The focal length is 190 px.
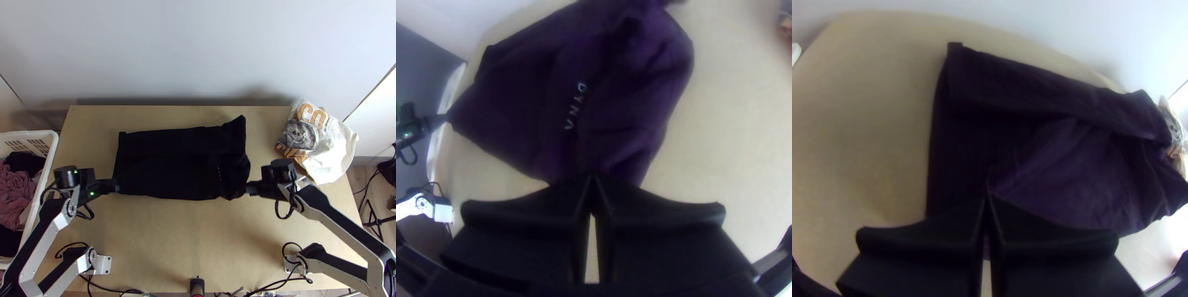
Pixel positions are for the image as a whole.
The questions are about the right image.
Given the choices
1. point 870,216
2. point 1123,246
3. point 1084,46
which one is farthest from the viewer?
point 1084,46

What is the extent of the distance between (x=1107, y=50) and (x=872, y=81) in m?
0.751

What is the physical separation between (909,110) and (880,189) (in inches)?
3.77

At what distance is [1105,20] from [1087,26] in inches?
2.96

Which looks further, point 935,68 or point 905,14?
point 905,14

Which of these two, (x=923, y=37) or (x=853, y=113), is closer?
(x=853, y=113)

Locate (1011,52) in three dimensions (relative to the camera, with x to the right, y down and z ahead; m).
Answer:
(0.043, -0.190, 0.343)

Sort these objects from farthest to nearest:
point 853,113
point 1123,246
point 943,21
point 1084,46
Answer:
point 1084,46 > point 943,21 > point 1123,246 > point 853,113

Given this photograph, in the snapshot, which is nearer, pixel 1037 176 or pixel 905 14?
pixel 1037 176

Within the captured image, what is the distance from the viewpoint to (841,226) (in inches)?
4.67

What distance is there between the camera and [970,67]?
232 mm

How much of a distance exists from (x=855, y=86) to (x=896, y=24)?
0.188m

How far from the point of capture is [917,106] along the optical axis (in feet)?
0.679

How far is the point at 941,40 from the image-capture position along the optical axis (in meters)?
0.291

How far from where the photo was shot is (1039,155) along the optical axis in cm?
21.4

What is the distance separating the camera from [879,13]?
0.287 metres

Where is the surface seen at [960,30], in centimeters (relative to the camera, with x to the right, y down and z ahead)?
(-5.9, -23.7, 32.7)

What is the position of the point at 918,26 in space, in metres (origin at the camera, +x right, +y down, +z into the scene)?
(-0.137, -0.240, 0.296)

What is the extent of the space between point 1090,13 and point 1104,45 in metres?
0.153

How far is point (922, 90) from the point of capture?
0.725 feet

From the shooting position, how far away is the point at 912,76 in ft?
0.747

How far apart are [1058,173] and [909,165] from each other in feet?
0.553

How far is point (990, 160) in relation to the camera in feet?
0.648
